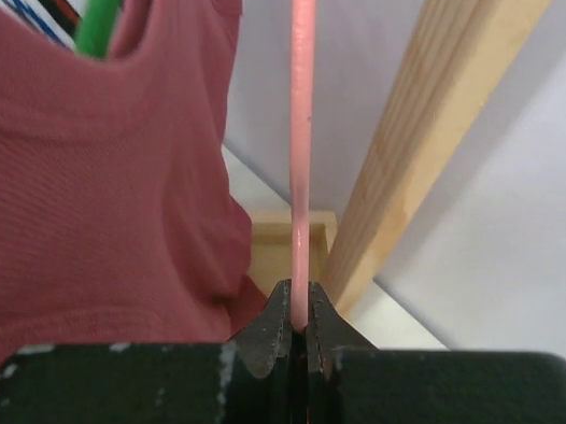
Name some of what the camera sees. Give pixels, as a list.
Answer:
- green hanger (104,9)
- thin pale-pink hanger (300,127)

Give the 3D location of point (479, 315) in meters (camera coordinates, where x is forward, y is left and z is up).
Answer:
(0.403, -0.195, -0.103)

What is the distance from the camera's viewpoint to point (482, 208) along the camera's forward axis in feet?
1.08

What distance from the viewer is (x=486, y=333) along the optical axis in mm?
409

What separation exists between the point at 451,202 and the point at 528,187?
0.229ft

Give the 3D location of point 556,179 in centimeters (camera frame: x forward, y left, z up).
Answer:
(26.8, -18.1, 2.2)

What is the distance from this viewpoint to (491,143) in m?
0.29

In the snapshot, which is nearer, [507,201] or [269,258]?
[507,201]

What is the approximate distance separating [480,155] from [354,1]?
143 millimetres

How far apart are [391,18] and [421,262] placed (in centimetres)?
23.9

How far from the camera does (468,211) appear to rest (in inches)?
13.38

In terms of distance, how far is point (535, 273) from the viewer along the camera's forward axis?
0.32 metres

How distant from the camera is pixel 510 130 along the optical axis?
27.5 centimetres

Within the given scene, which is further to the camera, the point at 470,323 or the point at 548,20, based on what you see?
the point at 470,323

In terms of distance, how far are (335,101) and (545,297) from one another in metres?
0.24

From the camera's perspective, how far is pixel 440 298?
0.43 m

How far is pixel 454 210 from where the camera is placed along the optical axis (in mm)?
351
